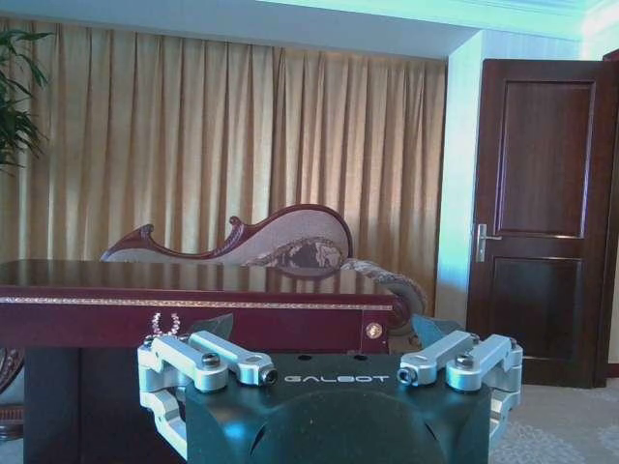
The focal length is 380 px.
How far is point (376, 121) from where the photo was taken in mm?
3220

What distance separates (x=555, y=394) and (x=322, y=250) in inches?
63.84

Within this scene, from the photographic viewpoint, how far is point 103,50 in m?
2.869

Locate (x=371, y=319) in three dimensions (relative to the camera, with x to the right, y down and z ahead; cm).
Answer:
(17.5, 22.7, 100.6)

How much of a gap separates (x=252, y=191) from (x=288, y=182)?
304 millimetres

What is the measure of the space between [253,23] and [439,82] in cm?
168.6

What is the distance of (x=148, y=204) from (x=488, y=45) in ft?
8.777

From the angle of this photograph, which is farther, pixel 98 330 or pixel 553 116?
pixel 553 116

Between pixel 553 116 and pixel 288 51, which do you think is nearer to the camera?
pixel 553 116

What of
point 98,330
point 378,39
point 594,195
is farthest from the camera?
point 378,39

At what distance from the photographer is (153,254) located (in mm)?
2428

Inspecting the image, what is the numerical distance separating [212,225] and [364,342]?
2.261 meters

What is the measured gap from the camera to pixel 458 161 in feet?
8.629

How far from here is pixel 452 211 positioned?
269.7cm

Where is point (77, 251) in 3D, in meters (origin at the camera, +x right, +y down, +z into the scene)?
(-1.774, 0.138, 2.925)

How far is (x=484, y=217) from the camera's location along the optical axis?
2.362 meters

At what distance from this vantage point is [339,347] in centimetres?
100.1

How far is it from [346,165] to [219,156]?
1054 millimetres

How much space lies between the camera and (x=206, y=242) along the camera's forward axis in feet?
10.012

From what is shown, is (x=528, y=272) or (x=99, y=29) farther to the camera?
(x=99, y=29)

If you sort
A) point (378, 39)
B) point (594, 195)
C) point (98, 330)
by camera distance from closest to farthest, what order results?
point (98, 330) → point (594, 195) → point (378, 39)

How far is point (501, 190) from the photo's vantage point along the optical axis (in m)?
2.346

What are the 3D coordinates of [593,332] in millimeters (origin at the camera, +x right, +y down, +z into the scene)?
(1789, 611, 2339)
